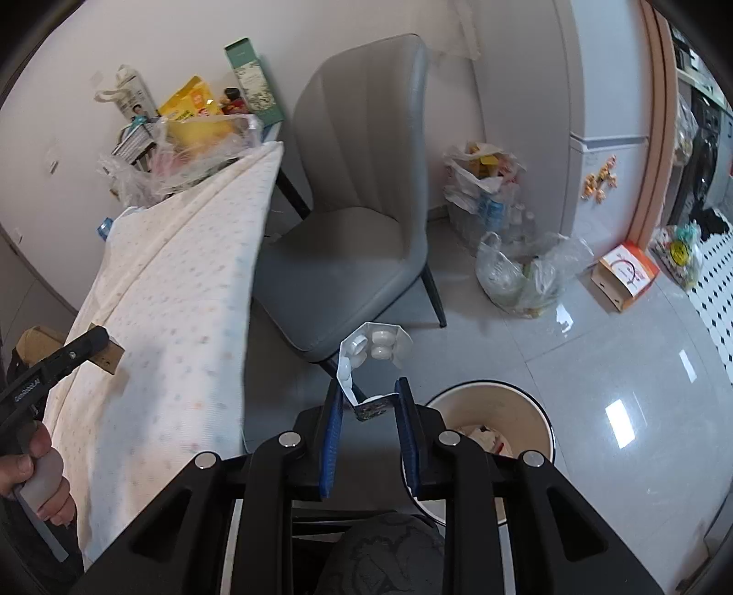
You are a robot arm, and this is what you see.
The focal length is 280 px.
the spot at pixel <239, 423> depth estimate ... 0.186 metres
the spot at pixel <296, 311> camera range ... 0.608 metres
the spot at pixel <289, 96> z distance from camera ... 0.732 metres
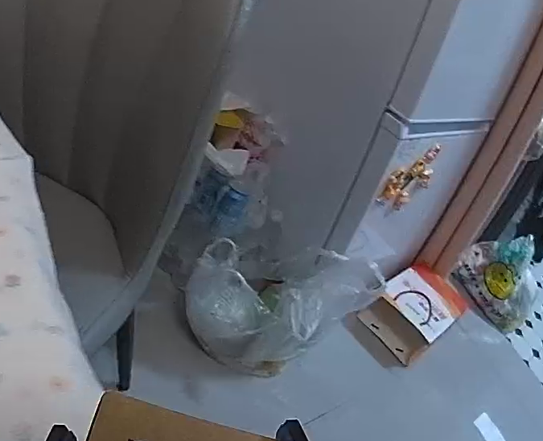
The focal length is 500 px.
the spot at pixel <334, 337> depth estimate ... 1.240 metres
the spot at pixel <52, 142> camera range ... 0.688 metres
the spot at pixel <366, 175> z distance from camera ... 1.013 metres
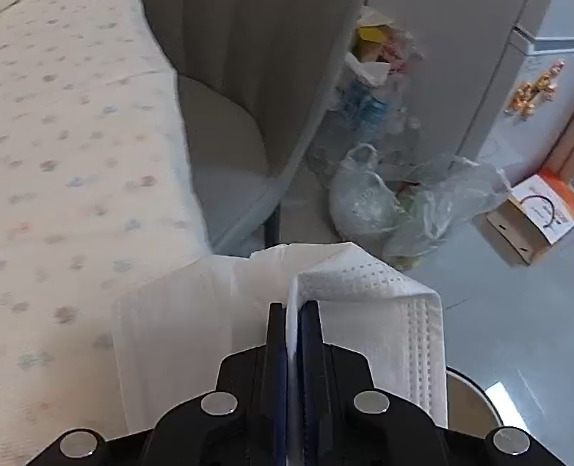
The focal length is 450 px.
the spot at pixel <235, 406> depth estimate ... 0.080 metres
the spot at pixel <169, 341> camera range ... 0.133 metres
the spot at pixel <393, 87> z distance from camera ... 0.985 metres
